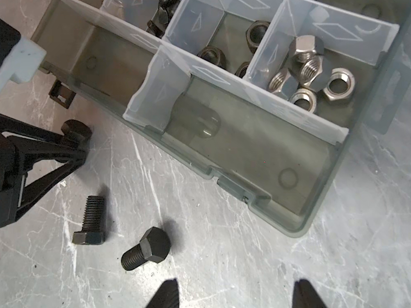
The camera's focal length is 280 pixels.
Prompt: Depth to the open case at [320, 195], please. [millimetres]
Response: 166 millimeters.

Prompt: So is the open case at [320, 195] left of the fingers, or right of them?
Response: Right.

